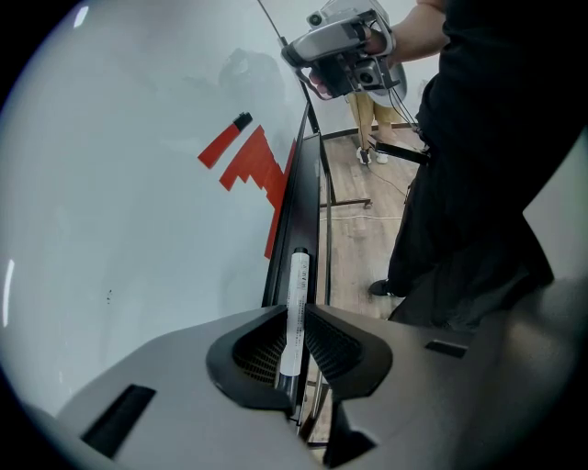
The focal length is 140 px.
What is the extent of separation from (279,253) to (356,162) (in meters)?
1.336

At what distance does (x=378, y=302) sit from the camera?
655 mm

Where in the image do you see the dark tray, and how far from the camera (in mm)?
[299,197], 162 mm

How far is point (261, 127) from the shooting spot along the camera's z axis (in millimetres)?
124

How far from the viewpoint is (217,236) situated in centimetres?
7.7

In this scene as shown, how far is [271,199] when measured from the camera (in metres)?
0.138

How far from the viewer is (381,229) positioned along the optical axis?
81.2cm

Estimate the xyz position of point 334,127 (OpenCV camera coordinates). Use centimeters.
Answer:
(44.9, -120.8, 127.5)

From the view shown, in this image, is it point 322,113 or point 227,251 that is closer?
point 227,251

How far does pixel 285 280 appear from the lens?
0.122 meters

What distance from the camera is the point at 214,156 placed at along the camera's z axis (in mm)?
74

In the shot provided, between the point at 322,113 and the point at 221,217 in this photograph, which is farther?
the point at 322,113

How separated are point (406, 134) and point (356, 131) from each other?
24.12 inches

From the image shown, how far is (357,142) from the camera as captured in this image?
1.232 m

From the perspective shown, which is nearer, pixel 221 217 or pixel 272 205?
pixel 221 217

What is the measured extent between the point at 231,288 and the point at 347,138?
178.5 cm

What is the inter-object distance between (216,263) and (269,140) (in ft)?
0.472

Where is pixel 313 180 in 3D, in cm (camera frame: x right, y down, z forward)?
(2.5, -7.1, 17.0)

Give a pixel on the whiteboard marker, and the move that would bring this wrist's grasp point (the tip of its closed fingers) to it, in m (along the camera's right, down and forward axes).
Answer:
(296, 302), offset (-0.007, 0.001, -0.005)
